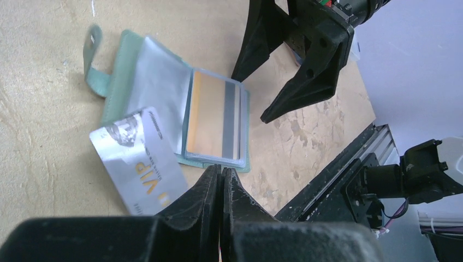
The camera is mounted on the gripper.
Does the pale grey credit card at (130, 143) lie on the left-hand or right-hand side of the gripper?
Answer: left
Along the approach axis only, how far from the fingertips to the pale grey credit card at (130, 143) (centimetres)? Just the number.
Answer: 2.6
